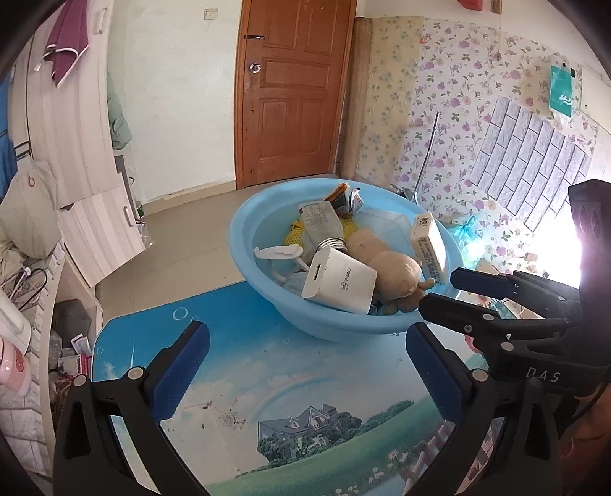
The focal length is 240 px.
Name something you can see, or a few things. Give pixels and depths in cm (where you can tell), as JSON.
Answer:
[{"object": "wooden door", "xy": [291, 87], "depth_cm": 129.5}, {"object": "clear bottle", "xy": [321, 224]}, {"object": "beige plush toy", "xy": [393, 273], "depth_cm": 17.4}, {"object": "white charger block", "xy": [339, 284], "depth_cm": 15.3}, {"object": "white carton", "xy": [429, 244], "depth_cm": 18.7}, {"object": "light blue basin", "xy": [244, 244], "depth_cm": 20.7}]

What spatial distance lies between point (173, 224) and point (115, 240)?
0.533 meters

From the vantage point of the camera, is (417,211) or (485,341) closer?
(485,341)

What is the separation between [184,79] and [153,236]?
0.948 metres

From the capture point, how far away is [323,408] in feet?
0.588

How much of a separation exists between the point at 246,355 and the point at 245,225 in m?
0.133

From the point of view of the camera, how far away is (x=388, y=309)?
0.177 metres

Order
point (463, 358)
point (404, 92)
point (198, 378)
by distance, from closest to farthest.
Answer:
point (198, 378)
point (463, 358)
point (404, 92)

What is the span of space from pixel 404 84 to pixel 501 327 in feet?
5.545

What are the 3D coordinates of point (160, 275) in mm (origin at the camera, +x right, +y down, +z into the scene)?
(-700, 94, 961)

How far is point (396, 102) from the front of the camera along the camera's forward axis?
1.280 metres

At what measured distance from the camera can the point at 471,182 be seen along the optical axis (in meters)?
1.077

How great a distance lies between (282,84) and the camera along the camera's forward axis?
1250mm

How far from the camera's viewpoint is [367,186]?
0.325 meters

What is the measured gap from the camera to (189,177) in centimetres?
134.8

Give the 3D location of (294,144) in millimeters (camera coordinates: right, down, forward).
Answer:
(-89, -836, 1625)

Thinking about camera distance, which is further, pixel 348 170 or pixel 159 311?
pixel 348 170

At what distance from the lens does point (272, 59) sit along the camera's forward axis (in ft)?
3.590
